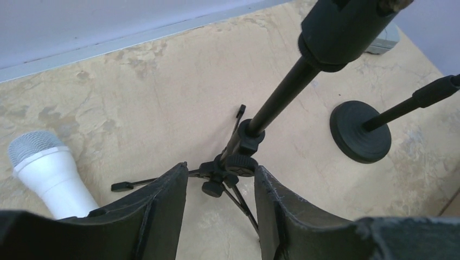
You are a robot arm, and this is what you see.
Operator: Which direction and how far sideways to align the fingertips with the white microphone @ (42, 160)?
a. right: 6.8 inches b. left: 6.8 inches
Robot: b
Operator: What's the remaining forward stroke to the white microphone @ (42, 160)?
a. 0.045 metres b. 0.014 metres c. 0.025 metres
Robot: a
